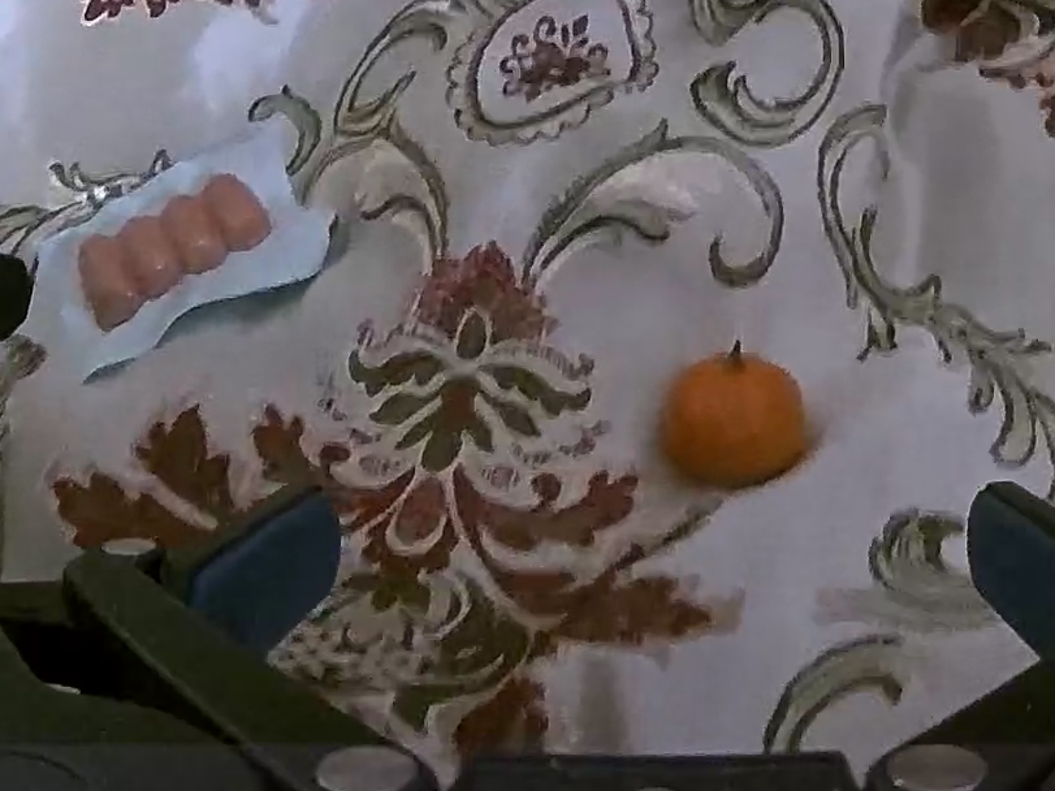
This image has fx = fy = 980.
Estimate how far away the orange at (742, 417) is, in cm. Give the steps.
Actual size ≈ 4.0 cm
Endpoints: (658, 454), (801, 392)
Apparent size = √((801 - 658)² + (454 - 392)²) = 156 px
Distance = focal length × actual size / apparent size = 980 × 4.0 / 156 = 25.1 cm
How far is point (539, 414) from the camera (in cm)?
25.7
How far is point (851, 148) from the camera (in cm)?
28.7
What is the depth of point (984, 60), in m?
0.298
